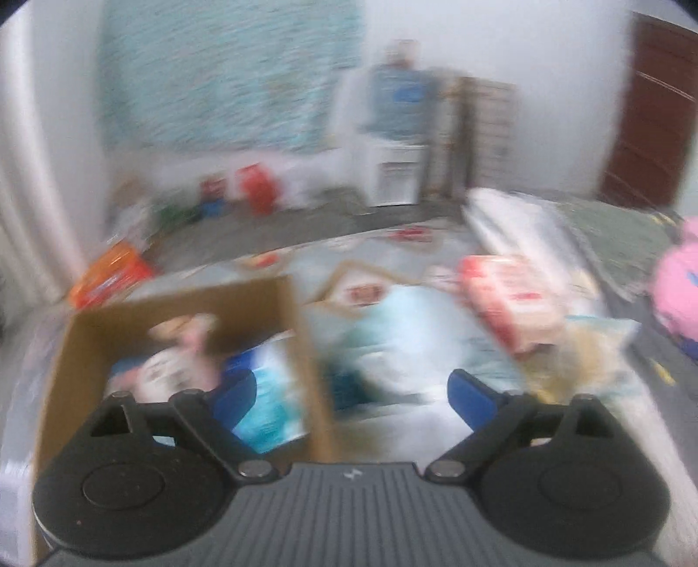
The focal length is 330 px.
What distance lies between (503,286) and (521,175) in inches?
73.31

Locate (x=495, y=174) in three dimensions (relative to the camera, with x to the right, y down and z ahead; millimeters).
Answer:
(839, -701, 1730)

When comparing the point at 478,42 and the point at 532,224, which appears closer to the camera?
the point at 532,224

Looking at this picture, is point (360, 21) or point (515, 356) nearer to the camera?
point (515, 356)

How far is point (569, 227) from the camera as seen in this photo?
594 mm

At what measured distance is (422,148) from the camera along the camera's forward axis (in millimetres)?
1559

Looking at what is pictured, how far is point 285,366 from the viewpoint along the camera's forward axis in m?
0.33

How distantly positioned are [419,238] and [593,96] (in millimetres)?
2191

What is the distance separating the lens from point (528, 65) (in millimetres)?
1409

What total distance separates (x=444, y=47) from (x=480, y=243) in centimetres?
141.5

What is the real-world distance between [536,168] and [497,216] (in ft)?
5.84

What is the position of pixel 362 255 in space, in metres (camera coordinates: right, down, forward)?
(0.016, -0.069, 0.607)

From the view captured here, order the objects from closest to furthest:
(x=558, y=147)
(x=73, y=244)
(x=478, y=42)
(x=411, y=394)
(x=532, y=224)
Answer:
(x=411, y=394) < (x=532, y=224) < (x=73, y=244) < (x=478, y=42) < (x=558, y=147)

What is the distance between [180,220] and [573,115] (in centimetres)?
256.8

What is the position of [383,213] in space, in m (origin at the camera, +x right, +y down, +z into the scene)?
(0.157, -0.409, 1.671)

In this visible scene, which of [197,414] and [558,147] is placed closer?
[197,414]

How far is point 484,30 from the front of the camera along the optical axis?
1276 millimetres

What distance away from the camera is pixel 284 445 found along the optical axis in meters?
0.28

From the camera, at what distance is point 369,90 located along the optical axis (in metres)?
1.51

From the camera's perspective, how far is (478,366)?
0.998ft

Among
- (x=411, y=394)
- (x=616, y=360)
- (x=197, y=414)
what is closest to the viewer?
(x=197, y=414)

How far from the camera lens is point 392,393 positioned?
0.29 metres

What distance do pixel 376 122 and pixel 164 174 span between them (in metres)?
1.22
